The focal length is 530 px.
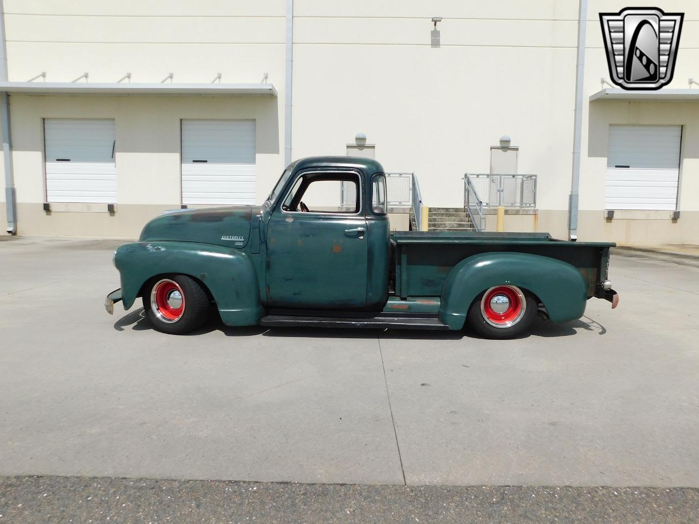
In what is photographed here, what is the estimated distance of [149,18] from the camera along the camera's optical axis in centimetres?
1702

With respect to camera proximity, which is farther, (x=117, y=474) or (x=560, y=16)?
(x=560, y=16)

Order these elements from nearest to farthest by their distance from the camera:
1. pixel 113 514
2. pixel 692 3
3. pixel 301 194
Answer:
pixel 113 514 → pixel 301 194 → pixel 692 3

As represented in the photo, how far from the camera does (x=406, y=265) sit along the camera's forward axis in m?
5.36

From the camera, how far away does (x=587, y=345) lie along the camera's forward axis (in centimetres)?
526

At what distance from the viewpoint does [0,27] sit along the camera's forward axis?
1695 centimetres

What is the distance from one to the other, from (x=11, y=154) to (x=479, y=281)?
58.8 ft

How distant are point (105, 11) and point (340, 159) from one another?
51.3 ft

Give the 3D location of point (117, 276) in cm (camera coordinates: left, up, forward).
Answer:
(405, -26, 928)

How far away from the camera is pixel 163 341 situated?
17.0ft

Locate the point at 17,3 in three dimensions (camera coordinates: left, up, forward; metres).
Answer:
(10.63, 8.30, 17.06)

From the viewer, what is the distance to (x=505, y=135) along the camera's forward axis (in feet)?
55.9

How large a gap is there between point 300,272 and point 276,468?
2.59 m

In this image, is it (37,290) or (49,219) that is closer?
(37,290)

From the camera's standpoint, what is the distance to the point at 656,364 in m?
4.68

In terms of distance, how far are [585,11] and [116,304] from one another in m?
16.4

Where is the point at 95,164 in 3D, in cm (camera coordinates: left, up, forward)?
(838, 322, 1758)

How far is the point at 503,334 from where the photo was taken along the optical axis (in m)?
5.32

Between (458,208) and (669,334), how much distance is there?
36.7ft

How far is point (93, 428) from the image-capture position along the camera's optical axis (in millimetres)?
3299

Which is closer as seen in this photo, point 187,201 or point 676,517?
point 676,517

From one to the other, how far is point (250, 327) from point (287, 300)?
2.43 ft

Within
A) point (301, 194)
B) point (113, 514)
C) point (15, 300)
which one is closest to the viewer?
point (113, 514)
